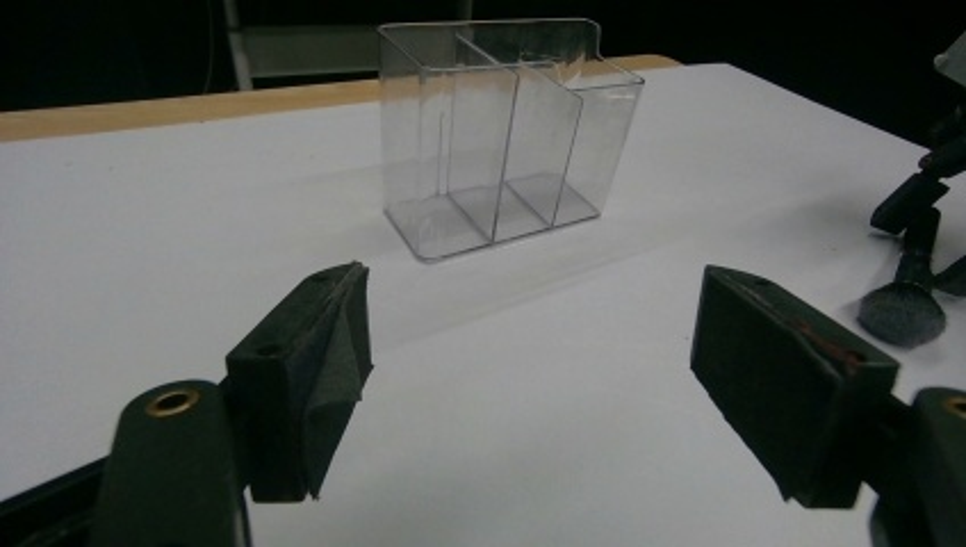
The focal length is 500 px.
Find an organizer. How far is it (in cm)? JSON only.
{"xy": [502, 126], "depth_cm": 22.8}
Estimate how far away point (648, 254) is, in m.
0.292
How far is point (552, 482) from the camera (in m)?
0.177
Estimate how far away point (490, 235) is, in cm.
27.2
